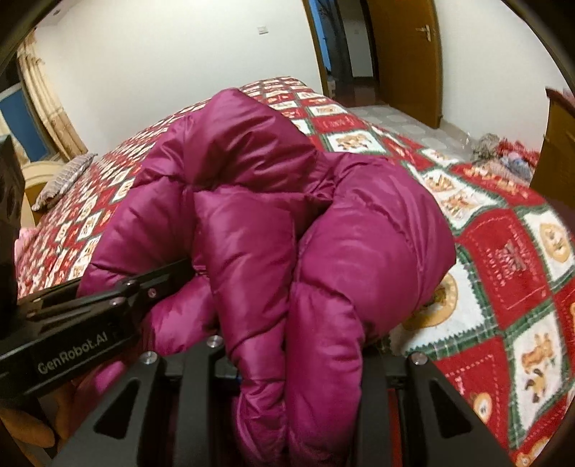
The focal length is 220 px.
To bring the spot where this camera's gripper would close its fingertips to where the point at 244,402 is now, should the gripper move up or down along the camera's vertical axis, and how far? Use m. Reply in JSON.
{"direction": "down", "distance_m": 0.021}

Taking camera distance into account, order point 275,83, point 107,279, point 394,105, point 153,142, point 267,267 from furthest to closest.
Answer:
1. point 394,105
2. point 275,83
3. point 153,142
4. point 107,279
5. point 267,267

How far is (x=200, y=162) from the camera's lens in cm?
11.9

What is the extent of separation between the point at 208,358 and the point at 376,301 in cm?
6.6

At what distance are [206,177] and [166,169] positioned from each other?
0.035 metres

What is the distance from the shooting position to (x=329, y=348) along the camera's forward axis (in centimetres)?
6.4

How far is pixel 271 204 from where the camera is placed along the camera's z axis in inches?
4.18

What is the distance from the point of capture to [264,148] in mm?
120

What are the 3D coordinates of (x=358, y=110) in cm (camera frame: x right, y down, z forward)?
(82.1, -146.8, 196.7)

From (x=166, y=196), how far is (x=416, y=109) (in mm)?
2358

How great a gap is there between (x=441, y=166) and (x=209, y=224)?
0.308 metres

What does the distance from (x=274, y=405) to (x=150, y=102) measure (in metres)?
2.273

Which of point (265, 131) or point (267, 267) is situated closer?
point (267, 267)

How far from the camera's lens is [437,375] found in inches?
2.31

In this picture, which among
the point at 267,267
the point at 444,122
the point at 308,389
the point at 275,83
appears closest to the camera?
the point at 308,389

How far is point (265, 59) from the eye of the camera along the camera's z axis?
1436 millimetres

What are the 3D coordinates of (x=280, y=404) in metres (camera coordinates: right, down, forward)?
(-0.001, 0.059, 0.068)

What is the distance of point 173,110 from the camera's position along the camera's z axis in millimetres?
1572

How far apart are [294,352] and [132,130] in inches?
92.56

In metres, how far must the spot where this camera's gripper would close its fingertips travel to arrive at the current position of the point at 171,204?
0.097

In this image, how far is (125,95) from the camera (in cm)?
127.3

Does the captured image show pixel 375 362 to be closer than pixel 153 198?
Yes

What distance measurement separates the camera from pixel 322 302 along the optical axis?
7.1cm

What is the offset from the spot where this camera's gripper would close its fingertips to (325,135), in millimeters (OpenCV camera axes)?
(71, -224, 206)

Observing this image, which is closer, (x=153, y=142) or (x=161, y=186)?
(x=161, y=186)

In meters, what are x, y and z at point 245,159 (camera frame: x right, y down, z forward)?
(-0.021, -0.050, 0.120)

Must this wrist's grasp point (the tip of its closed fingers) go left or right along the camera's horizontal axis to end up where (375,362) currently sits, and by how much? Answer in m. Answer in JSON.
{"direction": "right", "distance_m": 0.035}
